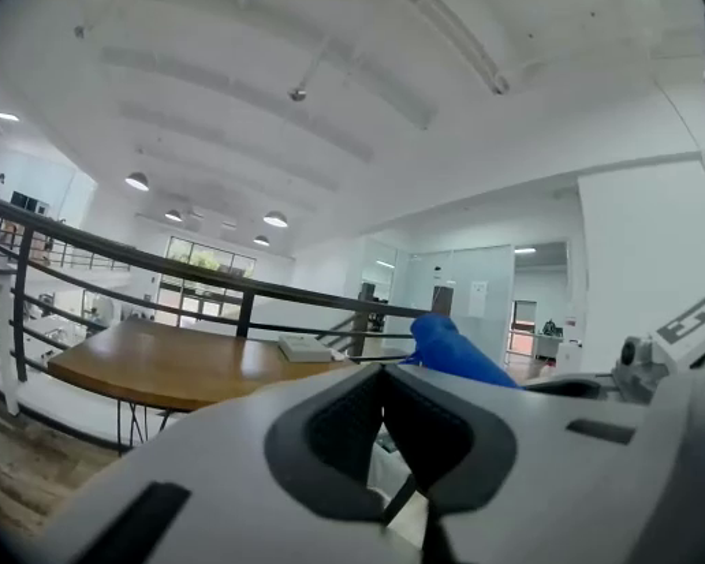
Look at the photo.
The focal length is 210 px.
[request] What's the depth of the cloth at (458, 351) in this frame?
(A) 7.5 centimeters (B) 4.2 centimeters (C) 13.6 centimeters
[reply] (C)
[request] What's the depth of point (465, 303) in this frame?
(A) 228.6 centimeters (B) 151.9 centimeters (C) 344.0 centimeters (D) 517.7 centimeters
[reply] (C)
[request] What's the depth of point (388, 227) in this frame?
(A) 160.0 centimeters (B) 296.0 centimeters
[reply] (B)
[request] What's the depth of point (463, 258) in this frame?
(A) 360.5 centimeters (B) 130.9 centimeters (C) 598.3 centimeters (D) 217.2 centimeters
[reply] (A)
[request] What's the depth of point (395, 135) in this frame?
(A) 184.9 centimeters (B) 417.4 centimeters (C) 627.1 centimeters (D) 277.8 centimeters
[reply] (D)
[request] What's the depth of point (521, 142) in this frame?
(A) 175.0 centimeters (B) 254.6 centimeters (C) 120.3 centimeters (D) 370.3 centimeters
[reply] (C)
